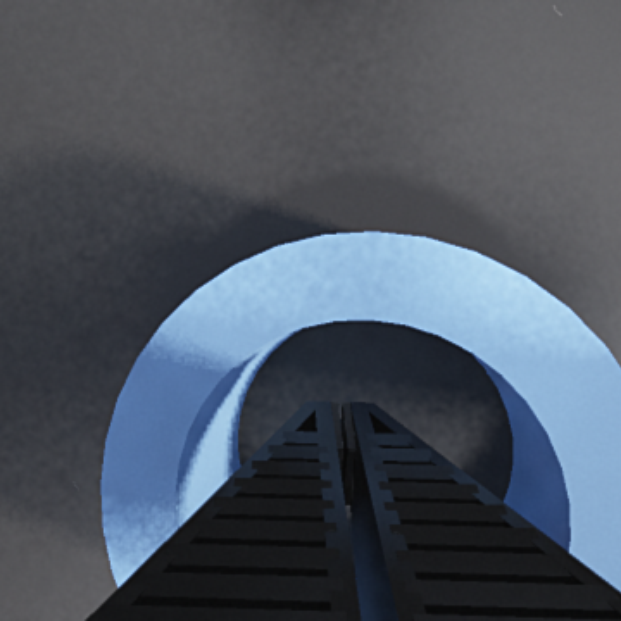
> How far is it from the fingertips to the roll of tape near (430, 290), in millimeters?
33 millimeters.
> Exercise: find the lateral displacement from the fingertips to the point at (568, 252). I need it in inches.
Right 2.4 inches.
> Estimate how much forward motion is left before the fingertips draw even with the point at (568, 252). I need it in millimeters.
46 millimeters.
